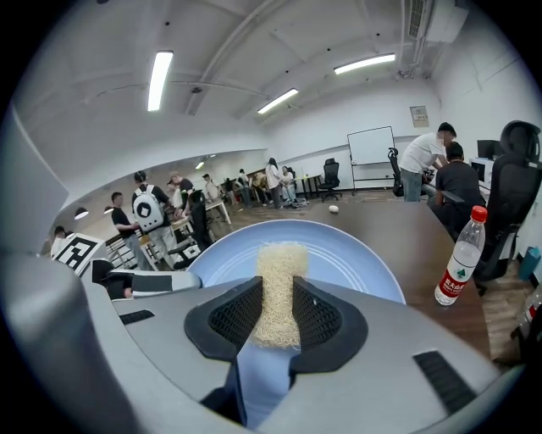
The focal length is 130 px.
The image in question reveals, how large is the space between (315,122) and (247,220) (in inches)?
143.01

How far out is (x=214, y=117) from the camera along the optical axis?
301.6 centimetres

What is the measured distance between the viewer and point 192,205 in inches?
45.76

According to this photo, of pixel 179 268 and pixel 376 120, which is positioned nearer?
pixel 179 268

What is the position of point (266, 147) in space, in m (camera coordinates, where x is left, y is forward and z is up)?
(0.474, 4.604, 2.631)

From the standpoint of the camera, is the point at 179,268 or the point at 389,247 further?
the point at 179,268

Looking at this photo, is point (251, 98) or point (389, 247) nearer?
point (389, 247)

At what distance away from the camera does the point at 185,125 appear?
2471 mm

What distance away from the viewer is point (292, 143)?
4.124m

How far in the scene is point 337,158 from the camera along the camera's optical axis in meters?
3.466

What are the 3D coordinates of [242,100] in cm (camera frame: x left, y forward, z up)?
(100.5, 278.9, 319.8)

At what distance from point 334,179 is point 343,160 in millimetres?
720

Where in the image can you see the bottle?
[459, 254]

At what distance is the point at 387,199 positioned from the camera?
2.384m

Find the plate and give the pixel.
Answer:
(346, 254)

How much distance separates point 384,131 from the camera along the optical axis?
2261mm

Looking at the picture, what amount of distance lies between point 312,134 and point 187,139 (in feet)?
11.821

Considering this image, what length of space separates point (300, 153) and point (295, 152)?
0.204 m

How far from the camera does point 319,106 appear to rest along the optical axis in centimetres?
305.8
